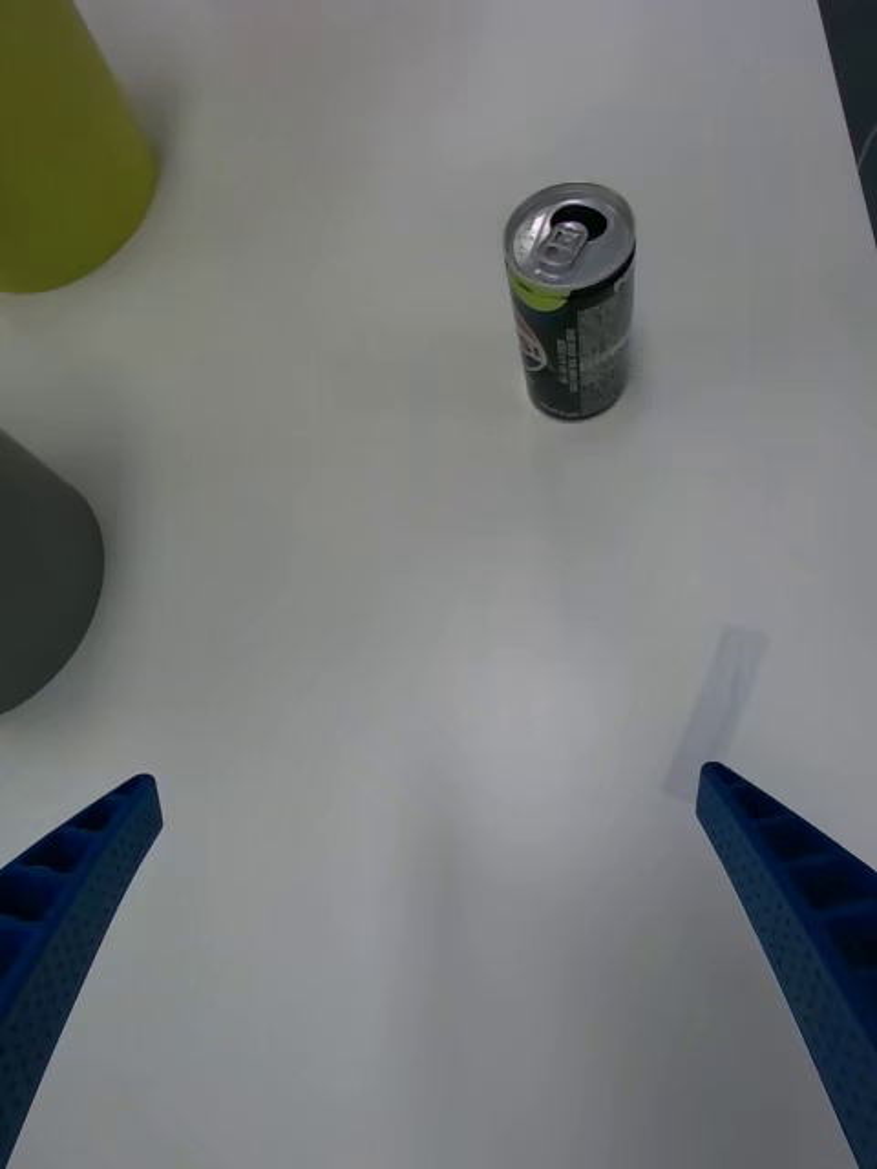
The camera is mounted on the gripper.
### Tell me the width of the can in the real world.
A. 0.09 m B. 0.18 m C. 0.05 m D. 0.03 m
C. 0.05 m

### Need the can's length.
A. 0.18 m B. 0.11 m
B. 0.11 m

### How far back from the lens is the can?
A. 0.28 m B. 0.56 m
A. 0.28 m

